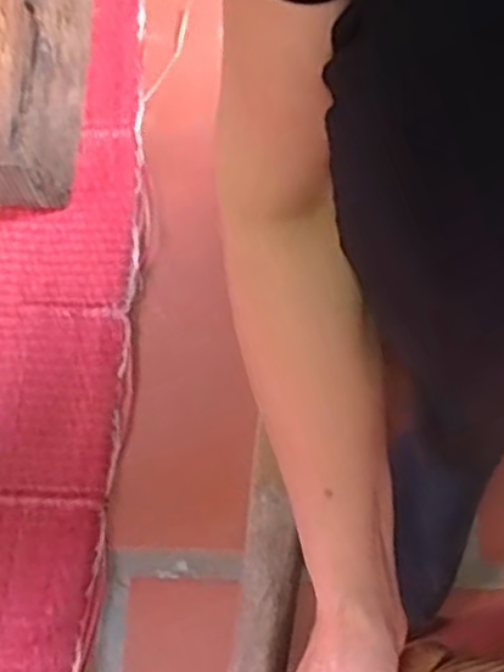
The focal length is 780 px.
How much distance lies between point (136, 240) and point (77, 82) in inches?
5.67

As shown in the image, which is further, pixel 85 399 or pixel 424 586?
pixel 85 399

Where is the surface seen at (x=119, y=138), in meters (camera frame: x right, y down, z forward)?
(-0.108, -0.158, 0.701)

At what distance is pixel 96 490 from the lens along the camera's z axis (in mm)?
570

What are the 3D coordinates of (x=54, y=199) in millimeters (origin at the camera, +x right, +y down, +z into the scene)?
(-157, -104, 667)

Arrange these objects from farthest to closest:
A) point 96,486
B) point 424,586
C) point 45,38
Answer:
point 45,38, point 96,486, point 424,586

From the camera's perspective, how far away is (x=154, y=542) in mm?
552

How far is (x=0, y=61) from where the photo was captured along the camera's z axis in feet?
2.108

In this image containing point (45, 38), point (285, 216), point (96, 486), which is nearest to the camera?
point (285, 216)

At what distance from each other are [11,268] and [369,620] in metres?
0.435

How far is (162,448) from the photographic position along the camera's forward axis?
569mm

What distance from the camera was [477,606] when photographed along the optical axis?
0.511m

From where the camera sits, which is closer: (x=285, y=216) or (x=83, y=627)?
(x=285, y=216)

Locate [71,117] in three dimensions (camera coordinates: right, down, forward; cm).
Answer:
(-14.4, -16.9, 68.3)

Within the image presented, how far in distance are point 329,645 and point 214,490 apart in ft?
0.676

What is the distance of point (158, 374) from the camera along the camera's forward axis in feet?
1.953

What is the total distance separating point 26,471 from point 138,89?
0.342 m

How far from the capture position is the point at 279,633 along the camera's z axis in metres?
0.490

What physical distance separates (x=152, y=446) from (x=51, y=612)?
0.455 ft

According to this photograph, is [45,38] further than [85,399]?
Yes

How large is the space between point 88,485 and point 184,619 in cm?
12.2

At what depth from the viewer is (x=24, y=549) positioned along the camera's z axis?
21.70 inches

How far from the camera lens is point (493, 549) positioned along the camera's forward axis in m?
0.529
